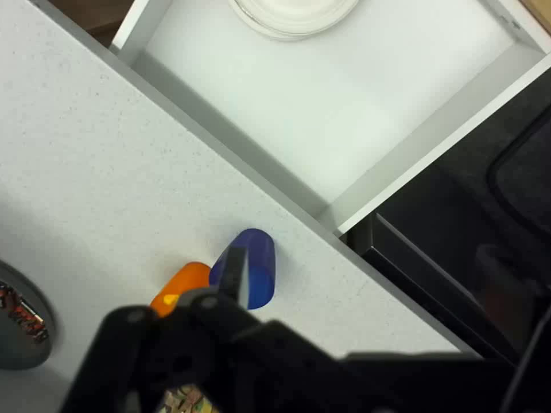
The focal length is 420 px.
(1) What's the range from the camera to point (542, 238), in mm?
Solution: Somewhere near 1383 millimetres.
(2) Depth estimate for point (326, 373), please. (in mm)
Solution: Roughly 82 millimetres from the viewpoint.
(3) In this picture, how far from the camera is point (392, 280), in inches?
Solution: 25.8 inches or so.
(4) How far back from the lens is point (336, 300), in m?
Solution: Approximately 0.573 metres.
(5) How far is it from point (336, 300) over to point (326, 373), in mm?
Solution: About 506 millimetres.
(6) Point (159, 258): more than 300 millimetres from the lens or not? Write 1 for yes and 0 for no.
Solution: 1
